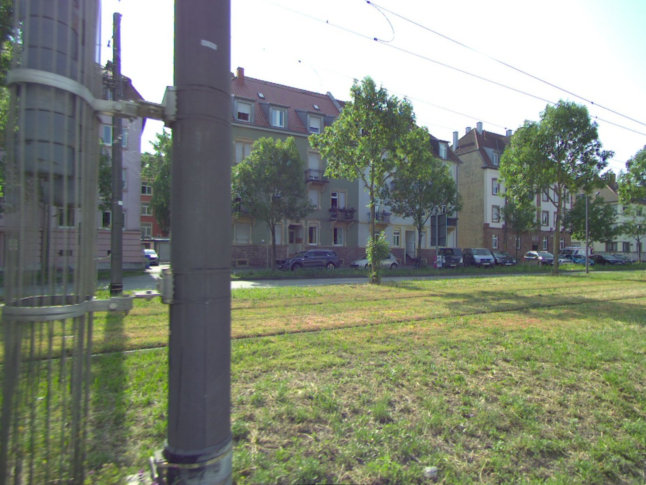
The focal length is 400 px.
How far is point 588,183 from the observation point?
24.5 meters

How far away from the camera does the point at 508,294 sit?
11178 mm

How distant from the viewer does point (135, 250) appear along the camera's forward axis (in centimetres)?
3117

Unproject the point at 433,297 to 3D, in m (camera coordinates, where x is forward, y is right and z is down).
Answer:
(10.46, 2.92, 1.40)

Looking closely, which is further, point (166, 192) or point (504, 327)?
point (504, 327)

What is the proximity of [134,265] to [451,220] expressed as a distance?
1334 inches

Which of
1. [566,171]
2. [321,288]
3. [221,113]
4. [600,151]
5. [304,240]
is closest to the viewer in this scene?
[221,113]

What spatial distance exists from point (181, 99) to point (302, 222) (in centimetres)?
3612

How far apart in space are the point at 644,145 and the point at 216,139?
125 feet

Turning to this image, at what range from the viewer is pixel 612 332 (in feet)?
20.4

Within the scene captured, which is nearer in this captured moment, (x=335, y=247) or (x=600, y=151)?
(x=600, y=151)

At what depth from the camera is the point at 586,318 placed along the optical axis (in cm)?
750

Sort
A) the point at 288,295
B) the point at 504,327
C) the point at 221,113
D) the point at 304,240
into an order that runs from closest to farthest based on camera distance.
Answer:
the point at 221,113
the point at 504,327
the point at 288,295
the point at 304,240

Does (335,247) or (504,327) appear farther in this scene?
(335,247)

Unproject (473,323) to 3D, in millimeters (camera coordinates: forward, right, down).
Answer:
(6746, 2592, 1337)

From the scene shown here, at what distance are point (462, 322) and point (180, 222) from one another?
602 centimetres

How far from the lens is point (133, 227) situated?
30895 mm

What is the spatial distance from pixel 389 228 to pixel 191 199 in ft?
138

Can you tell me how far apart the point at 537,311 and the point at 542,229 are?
55.7 m

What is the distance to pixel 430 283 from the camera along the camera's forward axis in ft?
49.3

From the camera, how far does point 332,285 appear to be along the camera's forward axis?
1390 centimetres

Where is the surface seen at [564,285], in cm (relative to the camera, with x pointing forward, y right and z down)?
(1389, 859, 147)

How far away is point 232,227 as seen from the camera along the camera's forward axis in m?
34.9
